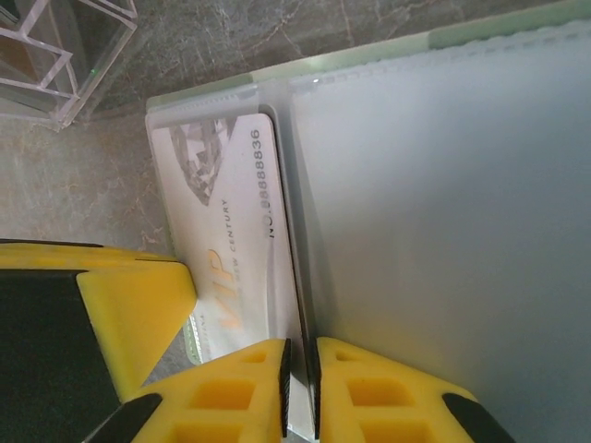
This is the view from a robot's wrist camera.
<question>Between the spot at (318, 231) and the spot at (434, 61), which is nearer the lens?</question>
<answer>the spot at (434, 61)</answer>
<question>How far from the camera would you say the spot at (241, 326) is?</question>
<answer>108 mm</answer>
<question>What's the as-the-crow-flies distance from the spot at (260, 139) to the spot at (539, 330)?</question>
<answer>67 mm</answer>
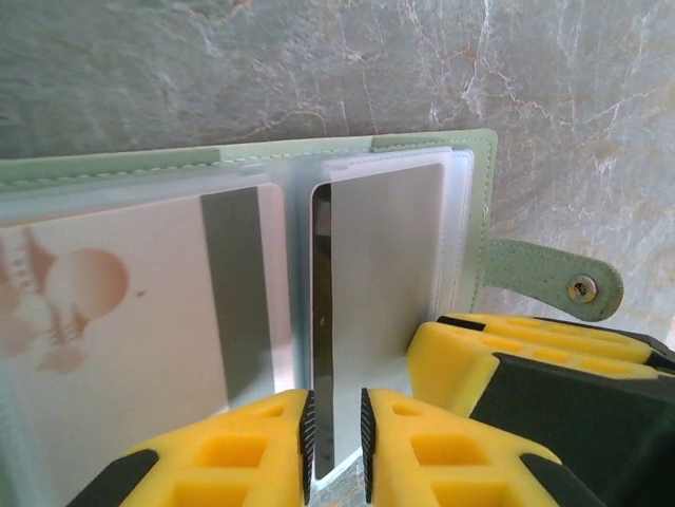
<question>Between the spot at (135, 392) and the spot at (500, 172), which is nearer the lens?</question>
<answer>the spot at (135, 392)</answer>
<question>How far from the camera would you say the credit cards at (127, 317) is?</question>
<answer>79 mm</answer>
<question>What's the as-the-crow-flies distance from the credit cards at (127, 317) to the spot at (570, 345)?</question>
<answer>121 mm</answer>
